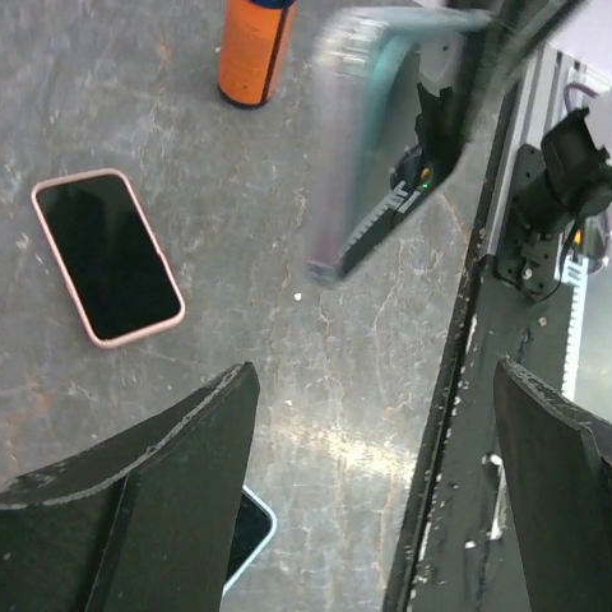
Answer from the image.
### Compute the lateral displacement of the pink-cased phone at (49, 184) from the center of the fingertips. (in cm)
left: 27.3

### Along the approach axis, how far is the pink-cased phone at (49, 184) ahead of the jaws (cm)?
28.8

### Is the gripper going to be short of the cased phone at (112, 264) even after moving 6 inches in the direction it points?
yes

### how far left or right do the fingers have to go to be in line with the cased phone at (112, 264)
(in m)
left: 0.217

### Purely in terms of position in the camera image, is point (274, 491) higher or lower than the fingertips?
lower

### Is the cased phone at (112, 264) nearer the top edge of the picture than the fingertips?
yes

